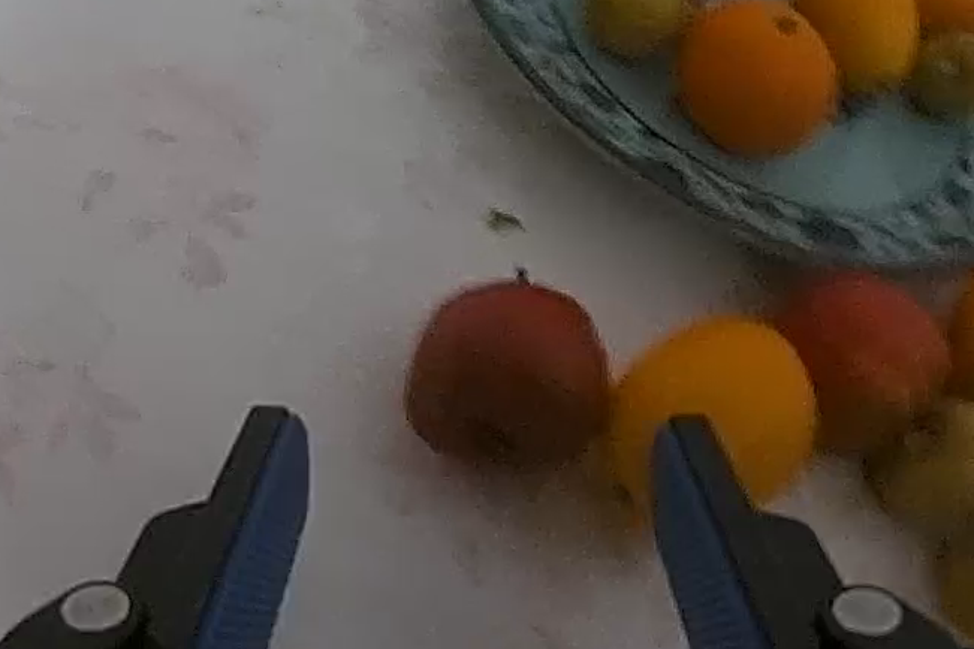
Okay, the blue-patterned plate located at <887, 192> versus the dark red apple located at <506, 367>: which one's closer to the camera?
the dark red apple
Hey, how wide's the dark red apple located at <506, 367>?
3.0 centimeters
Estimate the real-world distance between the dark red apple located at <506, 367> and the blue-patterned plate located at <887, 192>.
11.8 centimeters
